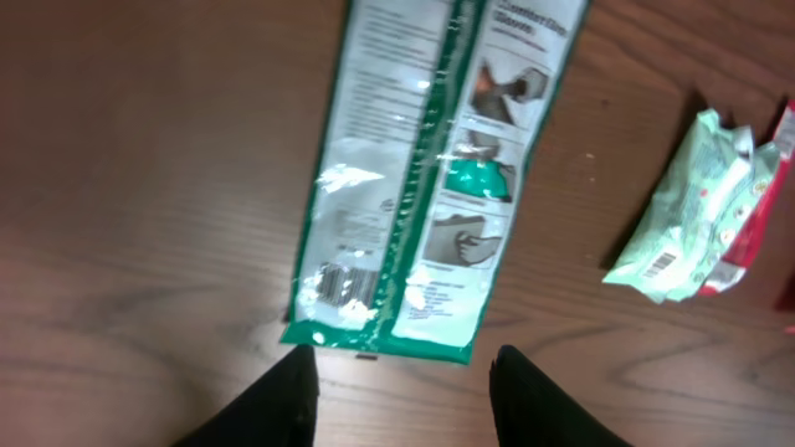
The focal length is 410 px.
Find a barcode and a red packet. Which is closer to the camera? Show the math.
Barcode: pixel (345, 284), depth ~ 26.1 cm
Red packet: pixel (735, 262), depth ~ 30.2 cm
Compare the depths: 26.1 < 30.2
Closer: barcode
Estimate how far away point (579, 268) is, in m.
0.304
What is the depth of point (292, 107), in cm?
23.7
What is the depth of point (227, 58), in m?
0.224
